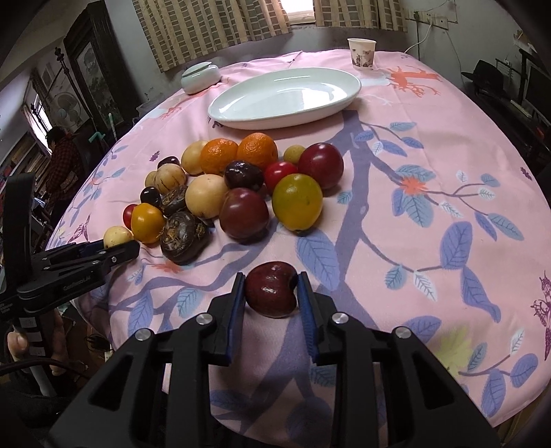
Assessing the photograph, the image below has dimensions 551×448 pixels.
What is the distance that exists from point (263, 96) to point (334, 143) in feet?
0.721

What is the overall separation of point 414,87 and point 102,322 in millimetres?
573

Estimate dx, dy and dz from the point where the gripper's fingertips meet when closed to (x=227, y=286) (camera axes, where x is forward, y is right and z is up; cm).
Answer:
(1.2, -3.3, -0.6)

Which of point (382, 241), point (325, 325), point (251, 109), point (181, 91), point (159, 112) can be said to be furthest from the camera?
point (181, 91)

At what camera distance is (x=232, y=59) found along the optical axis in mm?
1019

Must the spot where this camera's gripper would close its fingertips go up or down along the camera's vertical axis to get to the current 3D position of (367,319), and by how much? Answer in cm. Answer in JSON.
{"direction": "down", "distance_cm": 1.8}

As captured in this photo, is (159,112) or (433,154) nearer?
(433,154)

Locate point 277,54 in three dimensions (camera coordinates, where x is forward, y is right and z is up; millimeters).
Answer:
(951, 25, 1009)

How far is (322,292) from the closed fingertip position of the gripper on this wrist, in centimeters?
3.2

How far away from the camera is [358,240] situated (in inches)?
5.77

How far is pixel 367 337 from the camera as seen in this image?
6.2 centimetres

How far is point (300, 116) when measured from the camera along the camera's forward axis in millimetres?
227

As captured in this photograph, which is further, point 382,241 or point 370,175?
point 370,175

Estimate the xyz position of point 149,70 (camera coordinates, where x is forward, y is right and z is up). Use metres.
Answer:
(1.101, -0.961, 1.206)

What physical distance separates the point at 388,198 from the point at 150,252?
22.8 centimetres

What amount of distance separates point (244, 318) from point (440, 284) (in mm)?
127

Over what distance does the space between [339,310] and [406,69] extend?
577 mm

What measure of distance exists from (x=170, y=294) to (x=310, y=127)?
0.246 metres

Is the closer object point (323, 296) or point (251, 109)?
point (323, 296)

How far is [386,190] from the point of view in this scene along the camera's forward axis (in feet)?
0.544

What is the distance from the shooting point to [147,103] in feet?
3.085

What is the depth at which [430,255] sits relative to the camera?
11.8cm

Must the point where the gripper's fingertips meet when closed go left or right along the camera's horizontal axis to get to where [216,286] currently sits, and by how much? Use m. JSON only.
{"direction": "left", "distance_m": 0.042}

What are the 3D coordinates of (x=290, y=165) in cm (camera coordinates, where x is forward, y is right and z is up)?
(17.6, 1.5, 5.1)

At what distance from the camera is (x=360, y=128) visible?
0.741 ft

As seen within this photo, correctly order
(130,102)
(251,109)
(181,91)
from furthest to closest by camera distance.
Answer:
1. (130,102)
2. (181,91)
3. (251,109)

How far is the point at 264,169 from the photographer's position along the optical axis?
7.68 inches
